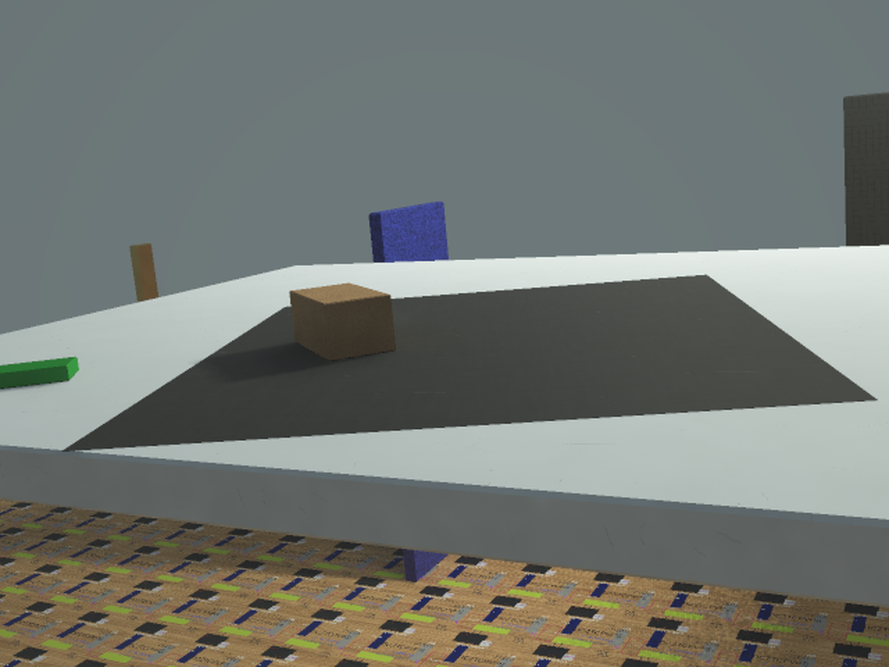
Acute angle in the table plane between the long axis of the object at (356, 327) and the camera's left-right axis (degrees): 68°
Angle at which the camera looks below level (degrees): 10°
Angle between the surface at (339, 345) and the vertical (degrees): 0°
